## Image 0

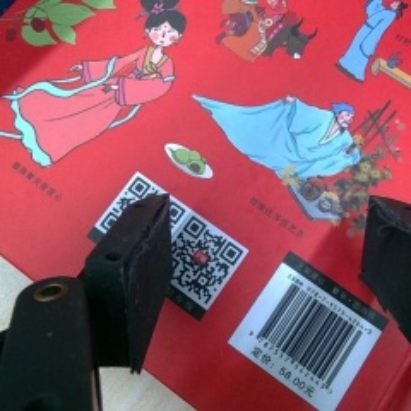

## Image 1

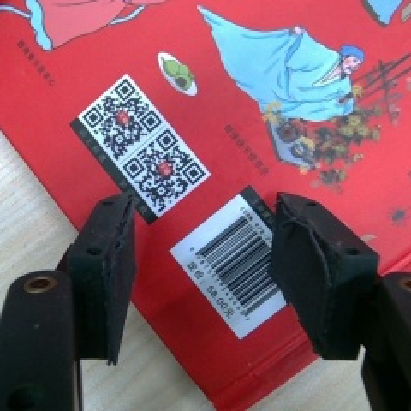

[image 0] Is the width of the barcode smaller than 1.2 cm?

No.

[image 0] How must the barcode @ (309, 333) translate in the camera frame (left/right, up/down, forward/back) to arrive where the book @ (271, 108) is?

Left by 1 cm / up by 7 cm / forward by 1 cm.

